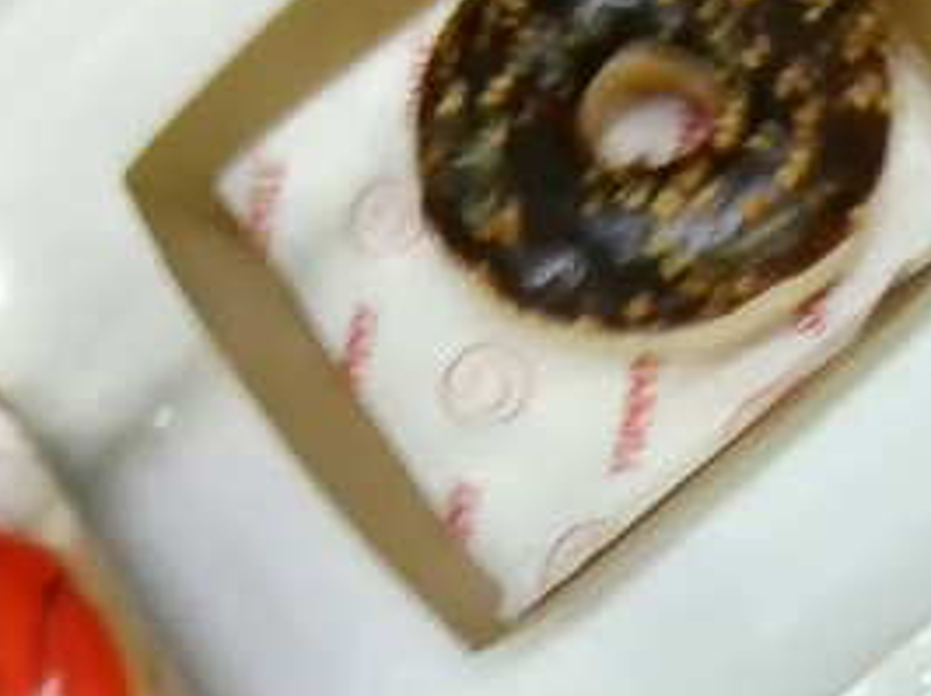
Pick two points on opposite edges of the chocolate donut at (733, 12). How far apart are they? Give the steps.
Real span ≈ 8.7 cm
Edge pixels: (418, 127), (887, 127)
Span in pixels = 887 − 418 = 469 px
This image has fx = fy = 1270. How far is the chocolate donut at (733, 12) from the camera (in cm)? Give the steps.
Distance from the camera = focal length × real span / span in pixels = 1270 × 8.7 / 469 = 23.6 cm
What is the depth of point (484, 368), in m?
0.25
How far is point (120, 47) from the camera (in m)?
0.29
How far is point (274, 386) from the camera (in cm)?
24.1
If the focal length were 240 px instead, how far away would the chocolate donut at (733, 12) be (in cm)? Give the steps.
Distance from the camera = focal length × real span / span in pixels = 240 × 8.7 / 469 = 4.5 cm
